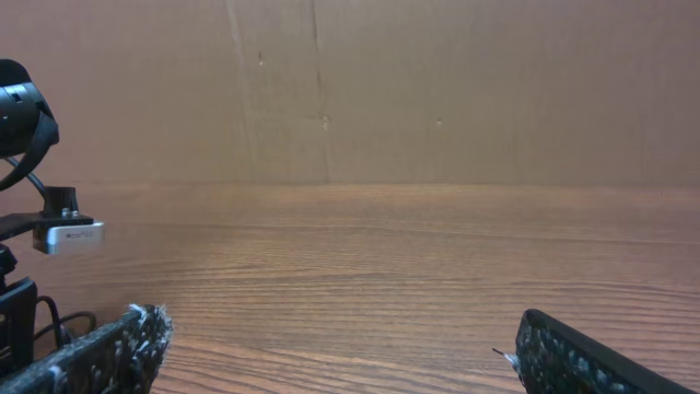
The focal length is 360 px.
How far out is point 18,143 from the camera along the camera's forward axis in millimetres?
255

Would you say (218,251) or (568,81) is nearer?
(218,251)

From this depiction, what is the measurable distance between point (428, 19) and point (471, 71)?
10.1 centimetres

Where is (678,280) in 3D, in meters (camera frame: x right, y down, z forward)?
(0.334, 0.086, 0.355)

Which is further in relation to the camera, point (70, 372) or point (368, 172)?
point (368, 172)

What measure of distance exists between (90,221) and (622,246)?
557 millimetres

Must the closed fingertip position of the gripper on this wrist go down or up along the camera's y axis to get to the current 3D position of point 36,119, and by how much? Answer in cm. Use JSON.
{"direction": "up", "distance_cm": 9.0}

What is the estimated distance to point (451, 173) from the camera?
60.6 cm

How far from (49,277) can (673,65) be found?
34.43 inches

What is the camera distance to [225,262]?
45.2cm

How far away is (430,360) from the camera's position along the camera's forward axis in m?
0.296

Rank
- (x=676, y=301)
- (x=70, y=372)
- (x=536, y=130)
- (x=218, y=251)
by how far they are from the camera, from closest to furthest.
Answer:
(x=70, y=372)
(x=676, y=301)
(x=218, y=251)
(x=536, y=130)

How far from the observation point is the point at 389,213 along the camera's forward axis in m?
0.532

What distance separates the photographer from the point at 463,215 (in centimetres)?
51.0

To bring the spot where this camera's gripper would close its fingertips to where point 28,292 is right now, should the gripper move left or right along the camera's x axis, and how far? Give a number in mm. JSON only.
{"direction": "left", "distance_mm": 229}

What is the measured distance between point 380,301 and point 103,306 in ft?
1.007

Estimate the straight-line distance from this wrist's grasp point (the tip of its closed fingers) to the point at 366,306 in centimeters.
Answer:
27.7

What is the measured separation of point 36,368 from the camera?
6.0 centimetres

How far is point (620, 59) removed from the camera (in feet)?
1.608

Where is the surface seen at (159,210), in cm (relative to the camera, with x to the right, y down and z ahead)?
(-32.4, 2.7, 60.9)

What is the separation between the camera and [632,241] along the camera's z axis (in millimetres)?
420

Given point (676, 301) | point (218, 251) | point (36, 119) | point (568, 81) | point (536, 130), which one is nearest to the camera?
point (36, 119)

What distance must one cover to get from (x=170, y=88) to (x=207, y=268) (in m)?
0.382

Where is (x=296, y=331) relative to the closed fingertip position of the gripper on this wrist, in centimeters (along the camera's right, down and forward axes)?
(-4.8, 9.4, 24.2)

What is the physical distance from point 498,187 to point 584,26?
25.2cm

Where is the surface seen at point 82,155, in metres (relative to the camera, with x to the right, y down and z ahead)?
(-0.563, -0.083, 0.749)

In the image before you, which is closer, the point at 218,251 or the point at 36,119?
the point at 36,119
